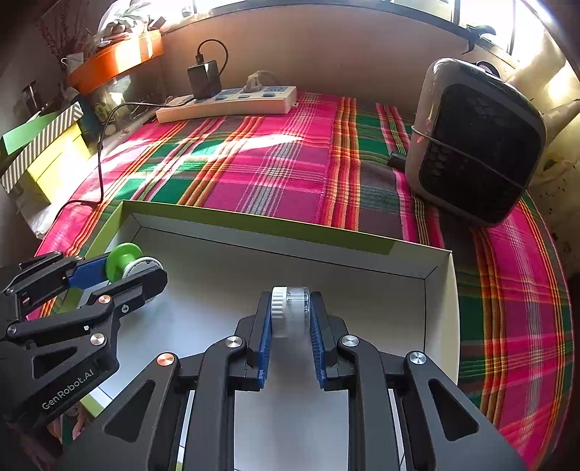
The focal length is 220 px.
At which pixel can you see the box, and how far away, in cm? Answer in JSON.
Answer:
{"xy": [417, 272], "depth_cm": 12.5}

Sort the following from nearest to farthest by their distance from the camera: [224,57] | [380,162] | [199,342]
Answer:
[199,342] < [380,162] < [224,57]

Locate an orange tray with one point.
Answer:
(116,62)

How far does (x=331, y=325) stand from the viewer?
90 mm

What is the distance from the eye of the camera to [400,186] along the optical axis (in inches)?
7.33

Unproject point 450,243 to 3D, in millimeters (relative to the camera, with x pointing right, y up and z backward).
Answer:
(134, 0, -149)

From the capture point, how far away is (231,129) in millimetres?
266

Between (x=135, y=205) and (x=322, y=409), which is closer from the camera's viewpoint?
(x=322, y=409)

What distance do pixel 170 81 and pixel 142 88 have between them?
0.09m

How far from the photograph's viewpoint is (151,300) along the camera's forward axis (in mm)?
132

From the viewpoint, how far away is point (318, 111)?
292 millimetres

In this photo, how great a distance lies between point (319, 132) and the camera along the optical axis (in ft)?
0.82

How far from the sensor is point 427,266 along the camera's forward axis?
11.7 centimetres

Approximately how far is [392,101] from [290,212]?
36.8 cm

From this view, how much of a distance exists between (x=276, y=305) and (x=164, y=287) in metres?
0.08

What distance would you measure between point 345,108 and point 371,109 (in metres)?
0.05

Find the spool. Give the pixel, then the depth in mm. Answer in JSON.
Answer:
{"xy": [125, 261], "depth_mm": 117}

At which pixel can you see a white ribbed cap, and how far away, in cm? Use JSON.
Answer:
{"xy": [290, 312], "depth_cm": 10.0}

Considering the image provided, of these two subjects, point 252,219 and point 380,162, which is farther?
point 380,162

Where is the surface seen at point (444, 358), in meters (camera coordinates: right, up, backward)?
(0.080, -0.059, -0.082)

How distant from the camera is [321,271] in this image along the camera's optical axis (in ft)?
0.46
